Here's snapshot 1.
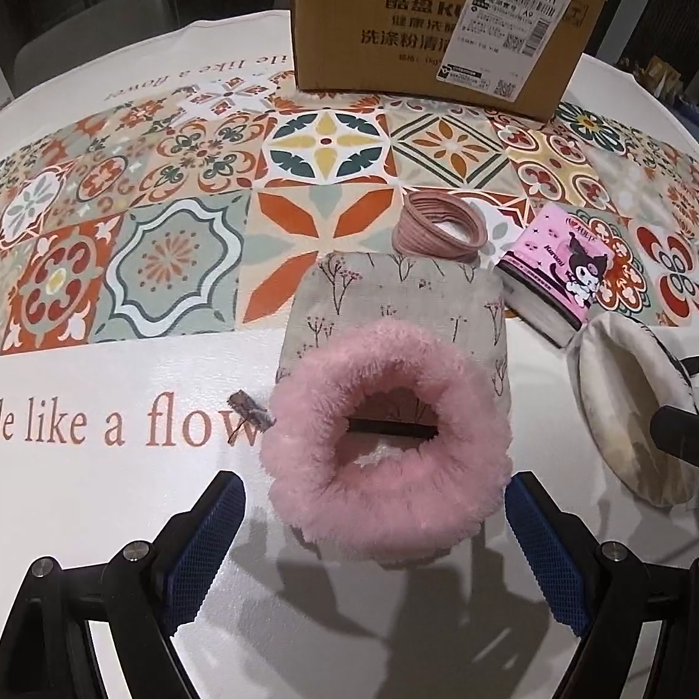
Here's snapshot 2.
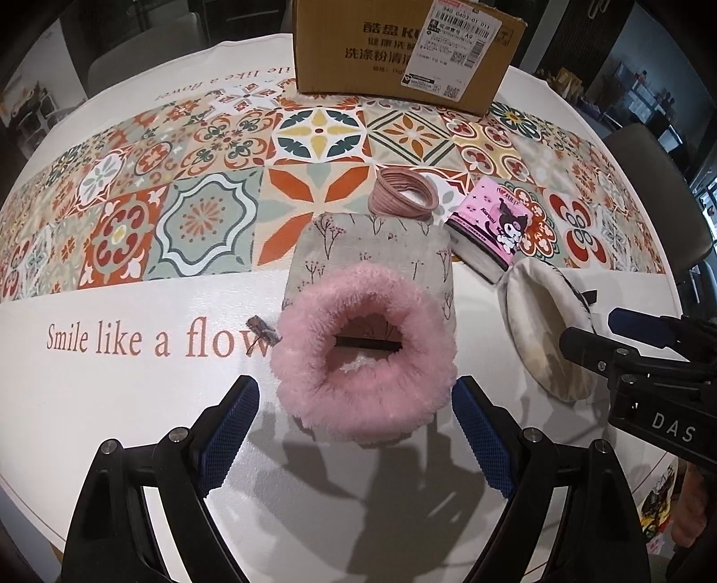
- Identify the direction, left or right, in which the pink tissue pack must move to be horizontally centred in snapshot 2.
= left
